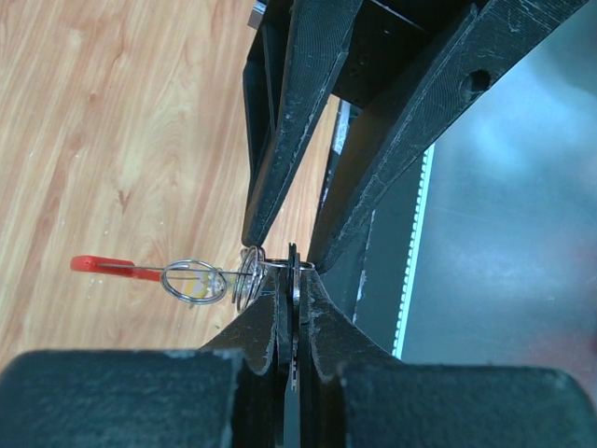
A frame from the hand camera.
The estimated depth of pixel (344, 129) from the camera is 49 cm.
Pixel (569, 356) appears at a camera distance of 53 cm.
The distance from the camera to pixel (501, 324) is 51 cm.
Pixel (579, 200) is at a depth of 57 cm.
